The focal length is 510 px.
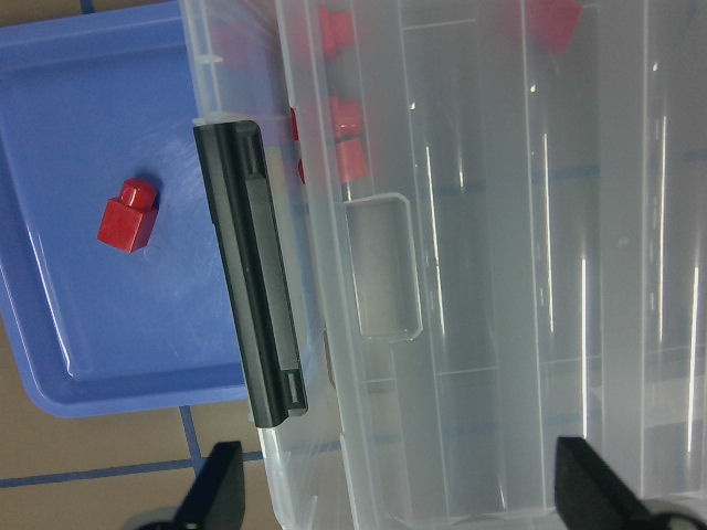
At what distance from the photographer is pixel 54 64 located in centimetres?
42.2

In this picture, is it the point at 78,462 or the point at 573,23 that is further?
the point at 78,462

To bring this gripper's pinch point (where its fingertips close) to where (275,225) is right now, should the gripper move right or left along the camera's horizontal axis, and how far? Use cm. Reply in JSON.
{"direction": "left", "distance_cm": 5.8}

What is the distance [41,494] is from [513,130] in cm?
58.3

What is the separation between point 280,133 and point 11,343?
309mm

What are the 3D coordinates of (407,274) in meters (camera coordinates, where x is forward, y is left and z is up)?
(0.465, -0.044, -0.009)

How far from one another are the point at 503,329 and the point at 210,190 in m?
0.312

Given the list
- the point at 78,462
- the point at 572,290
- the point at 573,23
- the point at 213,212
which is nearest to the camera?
the point at 213,212

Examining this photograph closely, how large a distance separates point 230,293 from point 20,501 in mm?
433

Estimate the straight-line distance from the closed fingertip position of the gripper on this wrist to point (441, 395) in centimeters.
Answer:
34.6

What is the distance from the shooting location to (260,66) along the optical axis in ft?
1.139

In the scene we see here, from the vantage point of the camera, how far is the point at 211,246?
0.459 metres

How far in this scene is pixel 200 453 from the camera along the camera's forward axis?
0.510m

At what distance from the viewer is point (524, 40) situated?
0.416 m

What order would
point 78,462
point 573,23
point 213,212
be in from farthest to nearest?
point 78,462 → point 573,23 → point 213,212

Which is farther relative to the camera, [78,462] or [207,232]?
[78,462]

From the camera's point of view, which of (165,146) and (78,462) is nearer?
(165,146)

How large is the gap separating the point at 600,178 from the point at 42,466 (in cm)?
60.3

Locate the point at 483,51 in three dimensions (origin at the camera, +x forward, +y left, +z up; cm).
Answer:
(41.8, -10.2, 17.4)

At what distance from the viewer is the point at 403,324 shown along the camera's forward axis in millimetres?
476

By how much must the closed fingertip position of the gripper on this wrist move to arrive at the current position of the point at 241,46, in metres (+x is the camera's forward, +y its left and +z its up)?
(0.151, 0.083, 0.191)

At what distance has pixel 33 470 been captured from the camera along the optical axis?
516 millimetres

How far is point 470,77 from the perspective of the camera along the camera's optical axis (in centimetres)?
42.3

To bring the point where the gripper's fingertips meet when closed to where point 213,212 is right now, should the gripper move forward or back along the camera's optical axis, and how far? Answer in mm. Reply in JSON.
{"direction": "forward", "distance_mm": 117}

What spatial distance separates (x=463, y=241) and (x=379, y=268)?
0.079 m

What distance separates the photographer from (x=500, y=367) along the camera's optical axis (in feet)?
1.596

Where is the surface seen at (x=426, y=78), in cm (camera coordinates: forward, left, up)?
(42.4, -5.7, 15.4)
